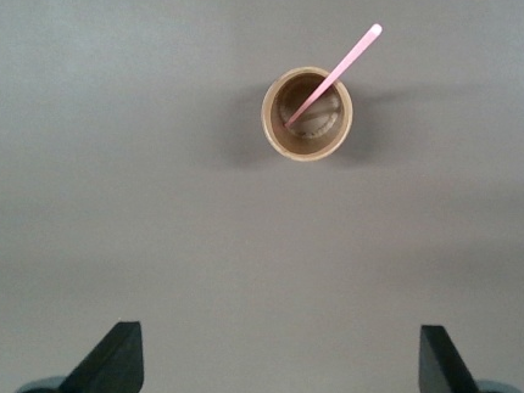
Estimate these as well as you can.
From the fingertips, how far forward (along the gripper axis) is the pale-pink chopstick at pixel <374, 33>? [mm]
166 mm
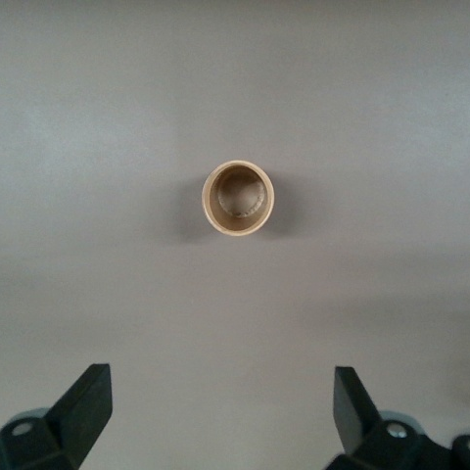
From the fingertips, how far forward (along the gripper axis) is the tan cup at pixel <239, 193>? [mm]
370 mm
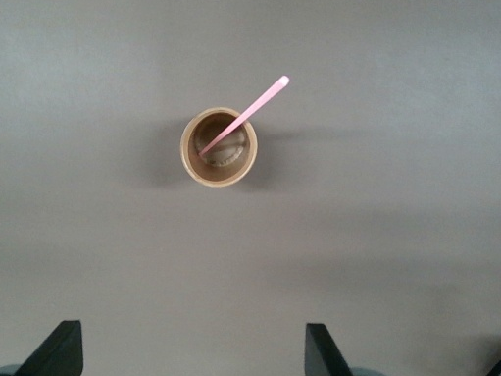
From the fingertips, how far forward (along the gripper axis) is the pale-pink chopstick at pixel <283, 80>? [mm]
174 mm
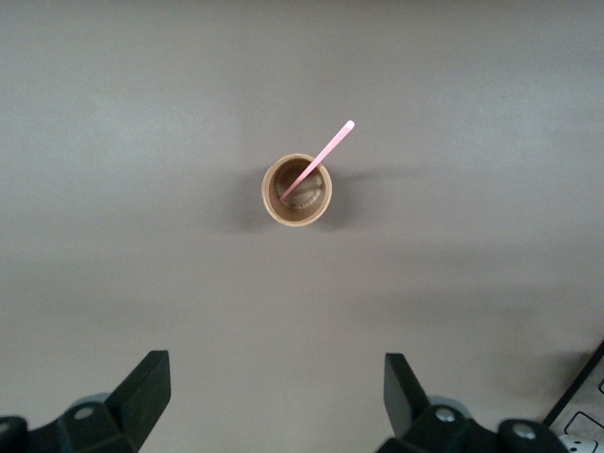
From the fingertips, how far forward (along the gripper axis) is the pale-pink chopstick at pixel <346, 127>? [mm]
194 mm
